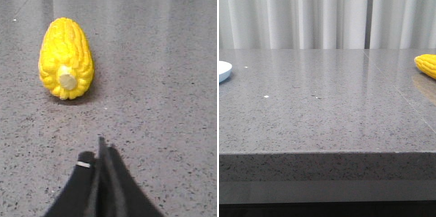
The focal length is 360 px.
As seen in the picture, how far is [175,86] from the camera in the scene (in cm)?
36.1

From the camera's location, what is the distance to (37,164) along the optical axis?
251 mm

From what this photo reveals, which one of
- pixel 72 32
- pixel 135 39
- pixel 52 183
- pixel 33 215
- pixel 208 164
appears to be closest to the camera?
pixel 33 215

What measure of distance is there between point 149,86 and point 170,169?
12.3 cm

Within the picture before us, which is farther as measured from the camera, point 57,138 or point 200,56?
point 200,56

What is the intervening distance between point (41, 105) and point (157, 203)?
14.5 cm

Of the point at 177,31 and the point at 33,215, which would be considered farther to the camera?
the point at 177,31

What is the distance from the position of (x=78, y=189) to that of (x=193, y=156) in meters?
0.188

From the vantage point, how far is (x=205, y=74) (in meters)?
0.387

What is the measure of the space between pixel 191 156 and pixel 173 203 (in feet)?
0.164

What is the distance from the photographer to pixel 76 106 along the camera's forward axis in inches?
12.64

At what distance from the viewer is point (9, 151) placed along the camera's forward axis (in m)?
0.263

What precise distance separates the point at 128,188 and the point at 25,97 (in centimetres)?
25.8

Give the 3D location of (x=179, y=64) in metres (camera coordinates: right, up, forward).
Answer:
(0.079, 0.049, 0.407)

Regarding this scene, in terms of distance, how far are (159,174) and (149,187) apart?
0.57 inches

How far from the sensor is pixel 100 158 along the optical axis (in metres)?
0.108

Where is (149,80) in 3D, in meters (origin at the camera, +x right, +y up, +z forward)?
(0.042, 0.029, 0.371)

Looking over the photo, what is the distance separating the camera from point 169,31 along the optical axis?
1.677 feet

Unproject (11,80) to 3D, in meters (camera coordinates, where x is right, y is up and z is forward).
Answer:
(-0.099, 0.029, 0.364)

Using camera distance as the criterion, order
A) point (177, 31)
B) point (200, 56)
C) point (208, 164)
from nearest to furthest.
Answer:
1. point (208, 164)
2. point (200, 56)
3. point (177, 31)

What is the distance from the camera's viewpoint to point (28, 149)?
0.265 meters

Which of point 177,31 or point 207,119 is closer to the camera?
point 207,119

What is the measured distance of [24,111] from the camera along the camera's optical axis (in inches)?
12.29
